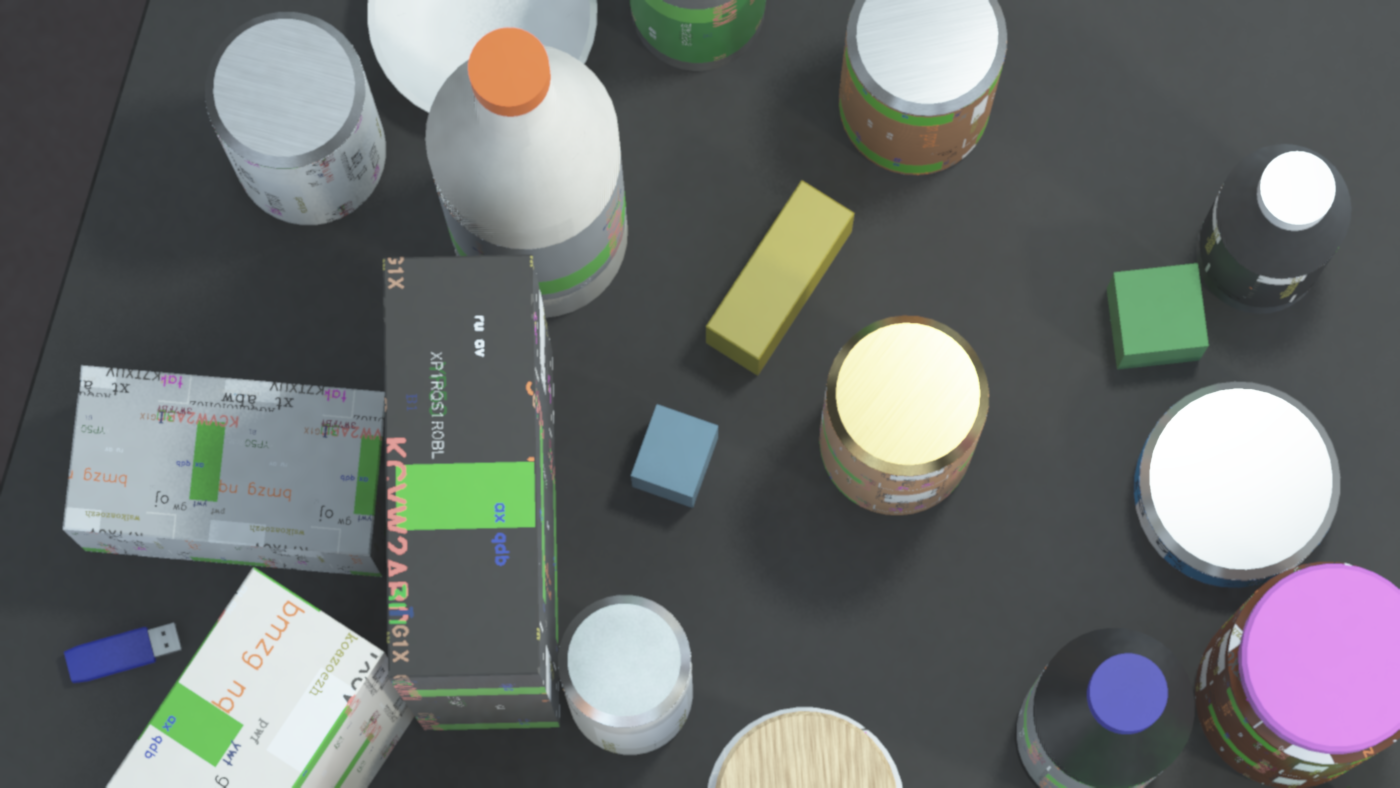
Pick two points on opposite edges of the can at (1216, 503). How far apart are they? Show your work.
Physical size ≈ 8.8 cm
Opposite edges: (1163, 557), (1309, 411)
Size in pixels = sqrt((1309 - 1163)^2 + (557 - 411)^2) = 206 px
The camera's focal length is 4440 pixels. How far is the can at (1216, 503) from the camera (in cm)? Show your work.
Depth = focal length * physical size / size in pixels = 4440 * 8.8 / 206 = 189.7 cm
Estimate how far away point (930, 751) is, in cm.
189.5
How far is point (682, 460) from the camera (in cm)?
188.4
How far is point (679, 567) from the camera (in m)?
1.91
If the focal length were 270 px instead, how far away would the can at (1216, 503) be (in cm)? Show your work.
Depth = focal length * physical size / size in pixels = 270 * 8.8 / 206 = 11.5 cm
